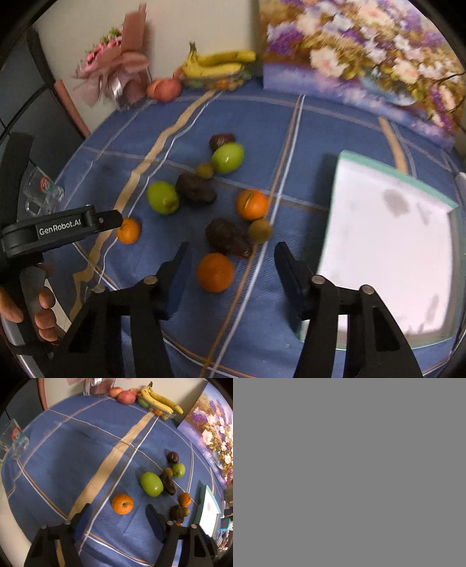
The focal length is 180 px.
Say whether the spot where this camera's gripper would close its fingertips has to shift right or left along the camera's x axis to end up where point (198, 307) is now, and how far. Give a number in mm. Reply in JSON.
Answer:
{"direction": "left", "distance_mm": 37}

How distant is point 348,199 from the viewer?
19.4cm

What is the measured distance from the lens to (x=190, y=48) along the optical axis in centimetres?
36.1

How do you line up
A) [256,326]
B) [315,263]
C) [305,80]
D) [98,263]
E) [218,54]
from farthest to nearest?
[218,54] > [305,80] > [98,263] > [315,263] > [256,326]

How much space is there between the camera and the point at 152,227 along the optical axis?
0.220 m

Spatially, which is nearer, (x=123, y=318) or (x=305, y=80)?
(x=123, y=318)

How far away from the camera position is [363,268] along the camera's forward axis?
0.149 meters

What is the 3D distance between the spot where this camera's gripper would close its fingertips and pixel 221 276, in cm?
4.1

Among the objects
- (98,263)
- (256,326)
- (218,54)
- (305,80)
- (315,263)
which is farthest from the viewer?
(218,54)

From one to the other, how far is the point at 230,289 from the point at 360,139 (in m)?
0.311

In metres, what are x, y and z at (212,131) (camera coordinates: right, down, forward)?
(-0.035, -0.122, 0.302)

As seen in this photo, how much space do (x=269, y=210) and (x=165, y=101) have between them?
1.352 ft

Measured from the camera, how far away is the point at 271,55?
0.299 m

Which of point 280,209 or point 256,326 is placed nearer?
point 256,326

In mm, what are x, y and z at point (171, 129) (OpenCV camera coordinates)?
(-126, -144, 331)

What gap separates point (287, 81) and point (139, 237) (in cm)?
42.9

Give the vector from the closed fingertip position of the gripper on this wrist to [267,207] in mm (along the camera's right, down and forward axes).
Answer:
(38, -28, 67)

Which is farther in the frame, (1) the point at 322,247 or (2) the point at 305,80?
(2) the point at 305,80

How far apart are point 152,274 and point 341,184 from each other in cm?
26.8

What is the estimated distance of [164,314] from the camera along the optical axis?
0.199ft

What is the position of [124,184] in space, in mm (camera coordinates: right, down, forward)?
(-189, -27, 272)

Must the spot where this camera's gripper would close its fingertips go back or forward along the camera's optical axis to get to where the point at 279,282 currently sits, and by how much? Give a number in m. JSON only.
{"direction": "forward", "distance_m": 0.035}

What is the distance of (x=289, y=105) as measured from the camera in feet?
1.038

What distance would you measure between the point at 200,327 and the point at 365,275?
0.186 m

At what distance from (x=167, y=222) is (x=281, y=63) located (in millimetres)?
400

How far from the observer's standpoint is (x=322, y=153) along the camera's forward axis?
0.238 m

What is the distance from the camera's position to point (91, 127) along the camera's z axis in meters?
1.013
